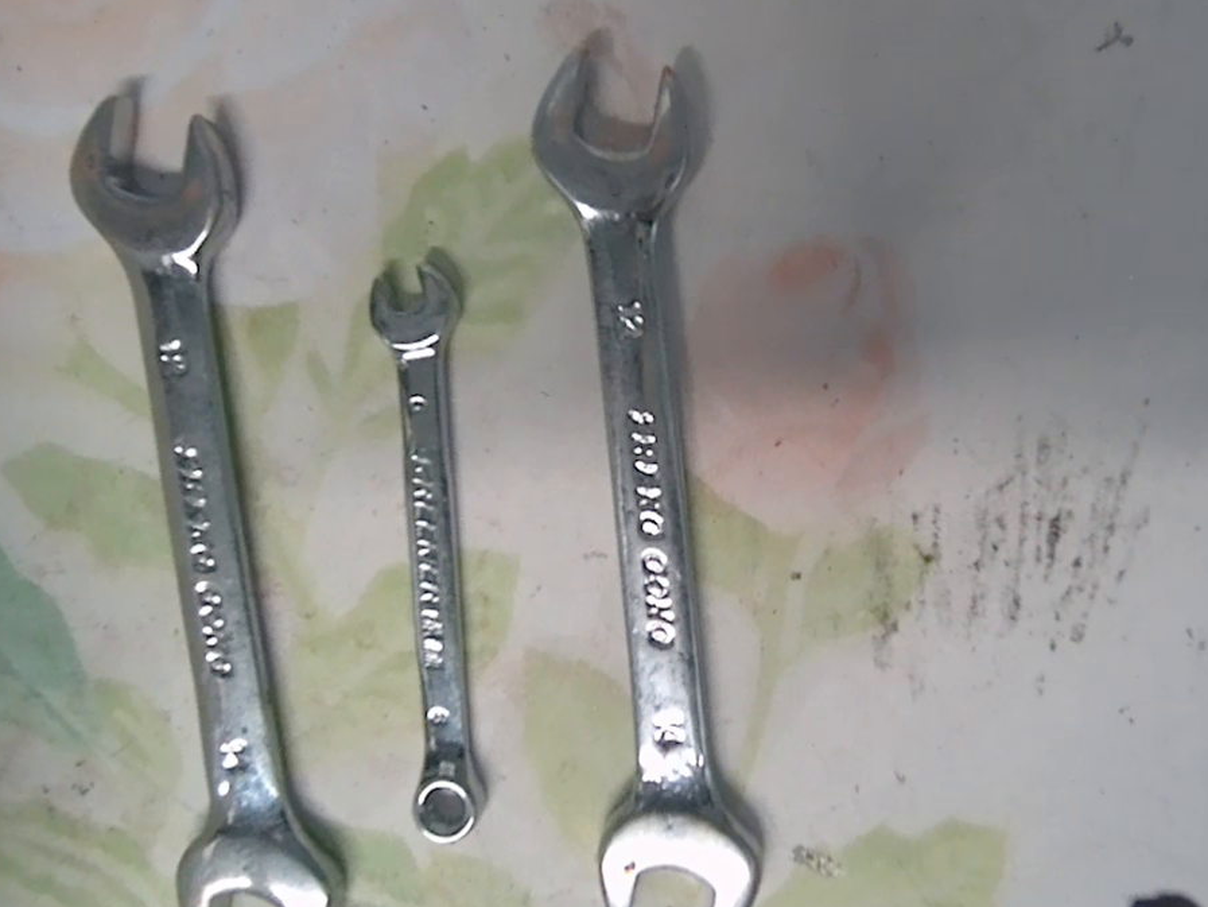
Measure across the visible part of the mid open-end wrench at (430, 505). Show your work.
Actual size ≈ 9.4 cm
Edge pixels: (413, 301), (460, 837)
Size in pixels = √((460 - 413)² + (837 - 301)²) = 538 px
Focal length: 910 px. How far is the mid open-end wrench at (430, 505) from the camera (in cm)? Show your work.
Depth = focal length × actual size / size in pixels = 910 × 9.4 / 538 = 15.9 cm
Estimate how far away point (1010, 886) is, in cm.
17.0
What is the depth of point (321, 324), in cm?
16.3
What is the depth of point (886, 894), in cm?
17.2
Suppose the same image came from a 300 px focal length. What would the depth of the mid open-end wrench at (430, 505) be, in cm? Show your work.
Depth = focal length × actual size / size in pixels = 300 × 9.4 / 538 = 5.2 cm
